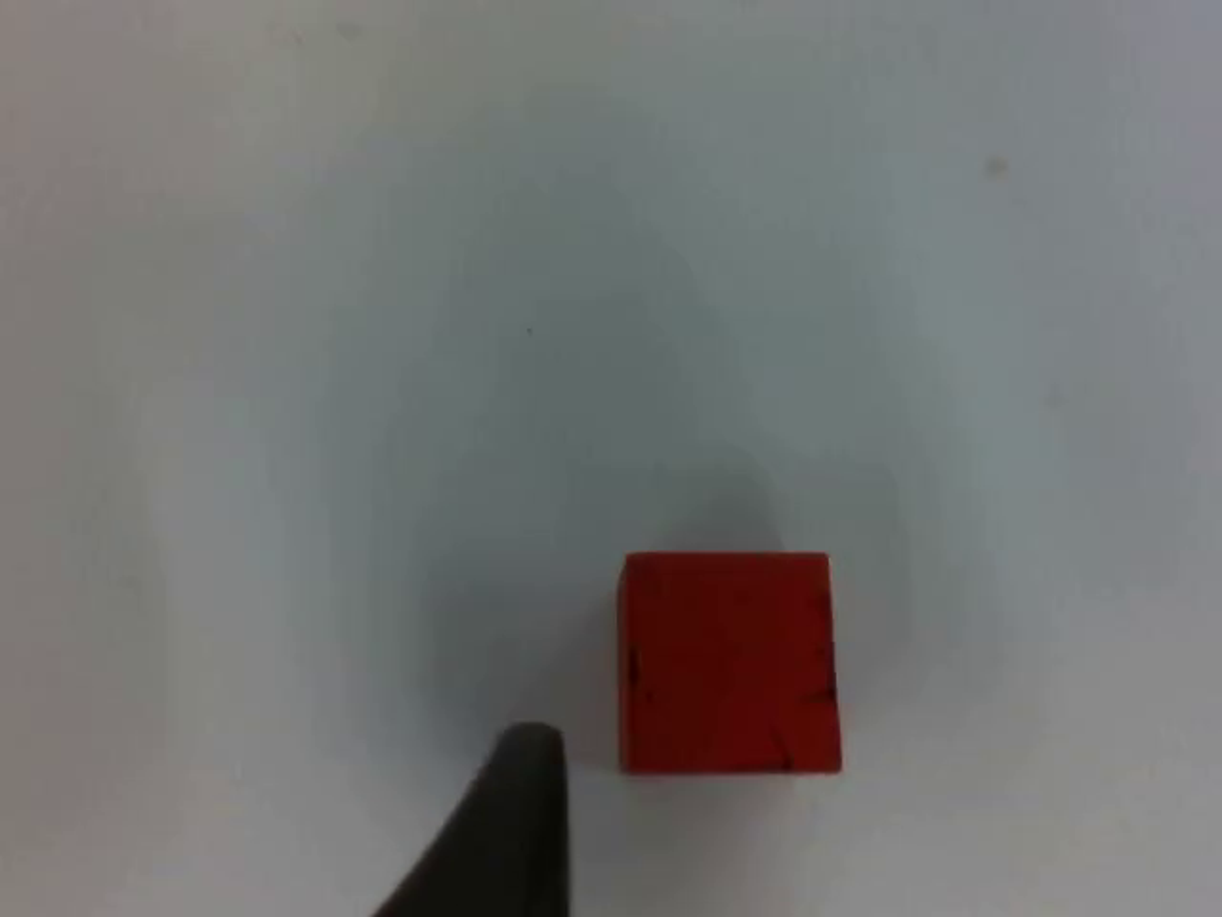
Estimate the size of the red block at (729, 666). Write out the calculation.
True size ≈ 5.0 cm
Edges: (729, 553), (729, 774)
Size in the image = 774 - 553 = 221 px
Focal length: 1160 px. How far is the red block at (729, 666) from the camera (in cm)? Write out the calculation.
Distance = focal length × true size / size in the image = 1160 × 5.0 / 221 = 26.2 cm
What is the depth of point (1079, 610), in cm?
31.9
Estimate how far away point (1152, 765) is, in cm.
30.7
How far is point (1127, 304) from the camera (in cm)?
34.6
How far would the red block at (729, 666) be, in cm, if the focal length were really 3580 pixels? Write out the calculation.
Distance = focal length × true size / size in the image = 3580 × 5.0 / 221 = 81.0 cm
